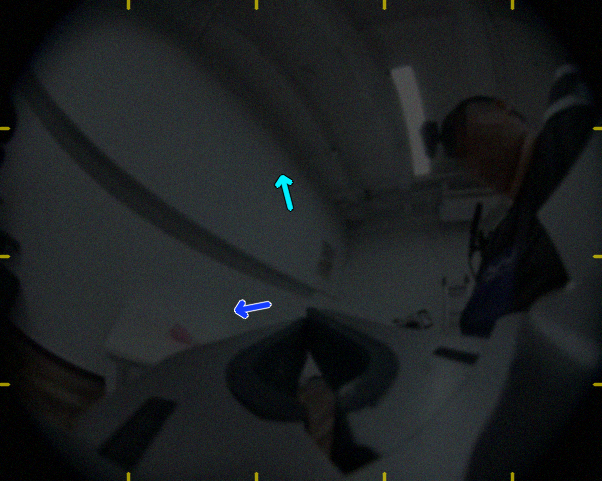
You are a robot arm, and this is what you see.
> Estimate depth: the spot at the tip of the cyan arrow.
158.4 cm.
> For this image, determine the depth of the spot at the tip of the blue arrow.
118.3 cm.
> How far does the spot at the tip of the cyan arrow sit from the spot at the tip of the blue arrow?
149.8 cm.
